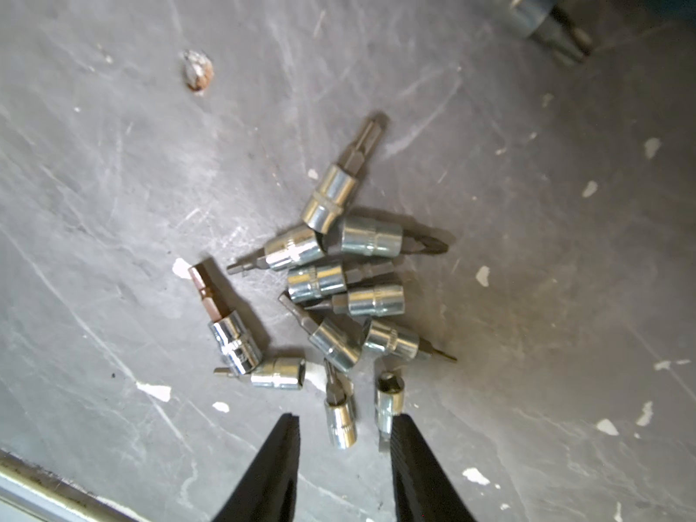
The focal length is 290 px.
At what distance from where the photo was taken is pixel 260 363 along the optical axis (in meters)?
0.110

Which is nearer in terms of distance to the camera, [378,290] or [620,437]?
[378,290]

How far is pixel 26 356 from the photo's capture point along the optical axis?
4.60 inches

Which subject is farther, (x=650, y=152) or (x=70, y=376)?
(x=70, y=376)

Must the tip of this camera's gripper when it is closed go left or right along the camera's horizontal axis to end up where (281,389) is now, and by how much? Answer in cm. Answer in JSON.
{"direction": "left", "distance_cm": 2.2}

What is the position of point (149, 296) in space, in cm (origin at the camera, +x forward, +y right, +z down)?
(10.7, -7.4, 1.2)

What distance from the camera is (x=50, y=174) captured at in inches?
3.72

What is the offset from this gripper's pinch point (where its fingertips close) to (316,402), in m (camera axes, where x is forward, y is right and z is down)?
(0.024, -0.010, 0.003)

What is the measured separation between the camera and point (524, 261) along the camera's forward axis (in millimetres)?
99

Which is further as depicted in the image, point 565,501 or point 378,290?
point 565,501

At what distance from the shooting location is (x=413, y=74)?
84 millimetres

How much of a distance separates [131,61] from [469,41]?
0.096 meters

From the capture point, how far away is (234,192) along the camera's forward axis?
3.73 inches

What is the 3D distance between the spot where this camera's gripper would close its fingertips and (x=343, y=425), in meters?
0.026

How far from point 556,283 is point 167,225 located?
0.133 meters

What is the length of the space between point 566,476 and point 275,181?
0.162 meters

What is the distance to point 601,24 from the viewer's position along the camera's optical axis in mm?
79

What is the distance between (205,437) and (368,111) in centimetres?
13.9

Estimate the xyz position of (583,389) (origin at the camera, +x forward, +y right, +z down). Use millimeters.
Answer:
(113, 88, 45)

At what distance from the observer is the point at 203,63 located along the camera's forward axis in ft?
0.275

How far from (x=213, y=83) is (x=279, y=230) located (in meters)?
0.045

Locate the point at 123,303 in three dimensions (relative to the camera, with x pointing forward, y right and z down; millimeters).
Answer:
(108, -85, 15)

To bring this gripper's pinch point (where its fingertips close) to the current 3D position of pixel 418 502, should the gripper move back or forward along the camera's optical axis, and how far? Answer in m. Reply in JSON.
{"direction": "back", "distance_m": 0.031}

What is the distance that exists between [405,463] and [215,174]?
96 millimetres

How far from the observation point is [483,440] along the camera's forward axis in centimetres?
12.2
